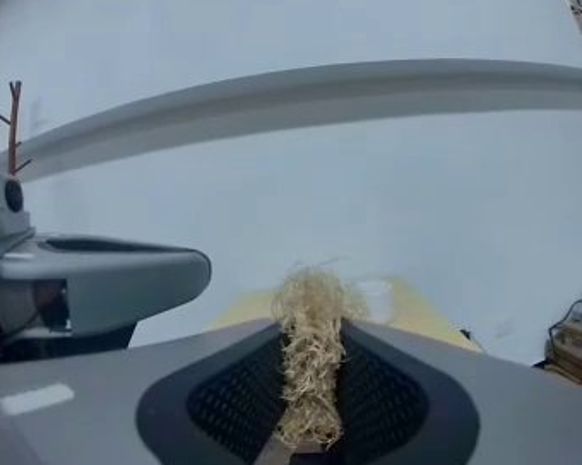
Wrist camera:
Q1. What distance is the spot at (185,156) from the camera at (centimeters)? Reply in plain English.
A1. In camera coordinates, the spot at (185,156) has a depth of 94.3 cm.

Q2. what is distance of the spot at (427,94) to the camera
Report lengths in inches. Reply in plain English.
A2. The camera is separated from the spot at (427,94) by 31.9 in.

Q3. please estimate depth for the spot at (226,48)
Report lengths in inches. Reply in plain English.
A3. The distance between the lens and the spot at (226,48) is 28.5 in.

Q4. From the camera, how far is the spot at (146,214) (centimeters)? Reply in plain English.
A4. The estimated depth of the spot at (146,214) from the camera is 99.4 cm.

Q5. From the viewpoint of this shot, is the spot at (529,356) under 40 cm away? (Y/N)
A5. N.

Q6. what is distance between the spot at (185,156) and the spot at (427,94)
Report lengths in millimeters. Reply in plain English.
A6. The real-world distance between the spot at (185,156) and the spot at (427,94) is approximately 968 mm.

